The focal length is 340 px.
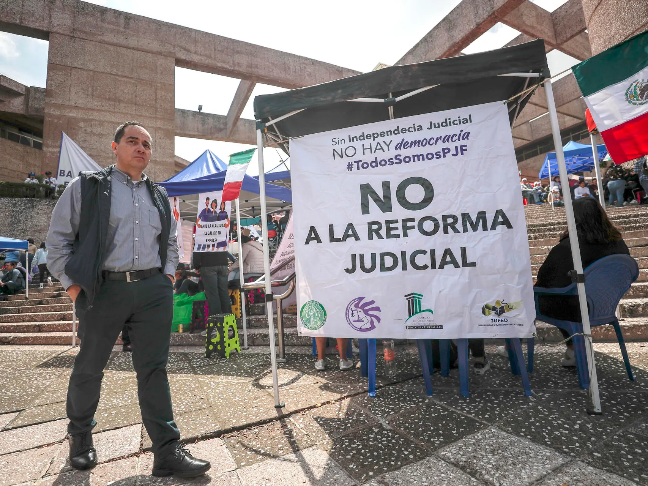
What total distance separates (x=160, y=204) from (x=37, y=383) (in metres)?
3.40

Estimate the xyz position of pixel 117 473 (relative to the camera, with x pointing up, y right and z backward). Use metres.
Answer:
(-1.36, -1.22, -2.07)

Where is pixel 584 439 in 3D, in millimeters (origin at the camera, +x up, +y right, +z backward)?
(-1165, 1547, -1995)

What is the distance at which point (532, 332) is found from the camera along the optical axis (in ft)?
8.25

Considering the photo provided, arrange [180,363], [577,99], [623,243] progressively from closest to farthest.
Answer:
[623,243] → [180,363] → [577,99]

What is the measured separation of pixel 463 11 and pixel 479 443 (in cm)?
1670

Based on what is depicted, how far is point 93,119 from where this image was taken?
17.1 metres

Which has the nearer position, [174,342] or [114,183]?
[114,183]

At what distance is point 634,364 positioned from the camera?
10.1 ft

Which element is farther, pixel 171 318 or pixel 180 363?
pixel 180 363

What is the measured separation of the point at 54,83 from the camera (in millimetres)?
16533

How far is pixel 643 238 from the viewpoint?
5539mm

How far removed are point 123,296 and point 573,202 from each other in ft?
11.7

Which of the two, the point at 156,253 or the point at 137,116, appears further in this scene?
the point at 137,116

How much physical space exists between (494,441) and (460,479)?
46 cm

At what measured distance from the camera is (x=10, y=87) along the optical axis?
22193 millimetres

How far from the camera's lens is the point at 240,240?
18.3ft

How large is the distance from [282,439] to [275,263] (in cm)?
294

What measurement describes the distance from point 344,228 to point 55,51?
20379 millimetres

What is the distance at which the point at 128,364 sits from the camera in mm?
4728

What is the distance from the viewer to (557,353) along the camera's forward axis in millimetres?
3537

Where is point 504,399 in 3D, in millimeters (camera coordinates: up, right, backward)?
(-1201, 1389, -2594)

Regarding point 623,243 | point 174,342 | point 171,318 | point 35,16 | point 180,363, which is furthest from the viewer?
point 35,16
